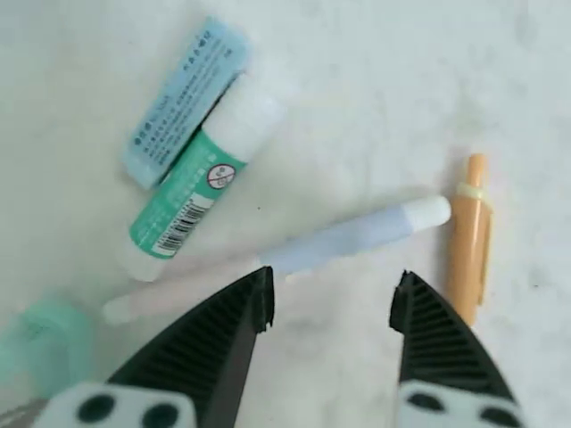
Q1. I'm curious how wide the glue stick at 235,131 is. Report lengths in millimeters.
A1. 18 millimeters

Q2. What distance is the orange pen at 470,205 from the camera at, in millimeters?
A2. 140 millimeters

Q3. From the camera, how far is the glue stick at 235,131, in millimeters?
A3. 130 millimeters

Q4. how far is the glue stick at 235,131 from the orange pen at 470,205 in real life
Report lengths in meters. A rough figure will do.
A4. 0.08 meters

